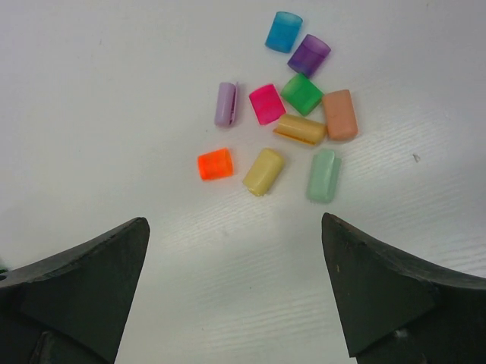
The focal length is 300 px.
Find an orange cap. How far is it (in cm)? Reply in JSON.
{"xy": [215, 164], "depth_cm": 28.5}
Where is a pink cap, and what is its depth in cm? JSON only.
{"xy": [266, 100], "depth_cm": 27.3}
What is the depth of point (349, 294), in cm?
10.9
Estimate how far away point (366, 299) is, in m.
0.094
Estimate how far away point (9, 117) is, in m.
0.395
